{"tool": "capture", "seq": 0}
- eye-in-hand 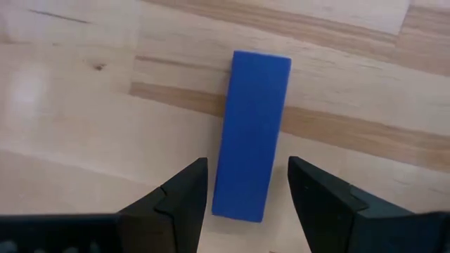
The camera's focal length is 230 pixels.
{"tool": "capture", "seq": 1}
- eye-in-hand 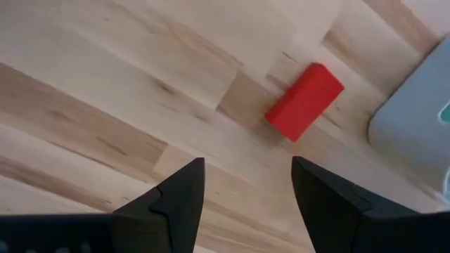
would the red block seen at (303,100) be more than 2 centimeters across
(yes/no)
Yes
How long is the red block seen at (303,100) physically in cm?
6.1 centimeters
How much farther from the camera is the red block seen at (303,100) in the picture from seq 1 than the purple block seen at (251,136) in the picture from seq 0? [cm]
8.1 centimeters
